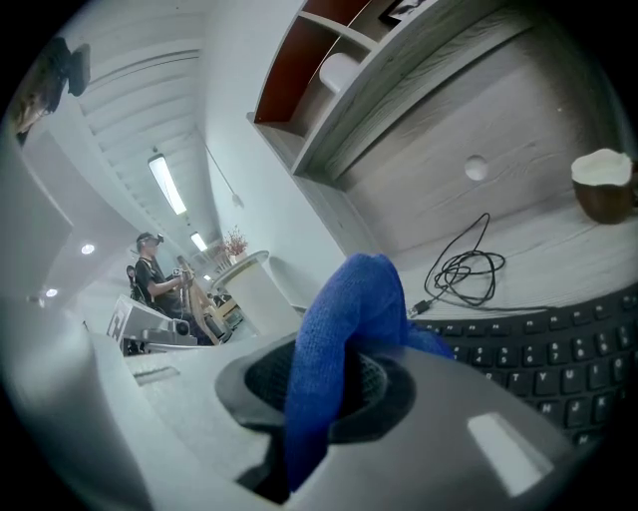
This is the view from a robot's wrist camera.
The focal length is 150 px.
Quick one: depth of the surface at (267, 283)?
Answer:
100.4 centimetres
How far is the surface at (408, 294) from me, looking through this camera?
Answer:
22.9 centimetres
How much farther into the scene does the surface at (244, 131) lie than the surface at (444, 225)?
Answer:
36.7 centimetres
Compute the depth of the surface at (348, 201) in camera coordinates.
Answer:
42.6 centimetres
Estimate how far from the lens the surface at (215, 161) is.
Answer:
119.6 centimetres
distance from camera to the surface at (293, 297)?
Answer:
160.5 centimetres
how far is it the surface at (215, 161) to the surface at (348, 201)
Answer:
158.9 centimetres
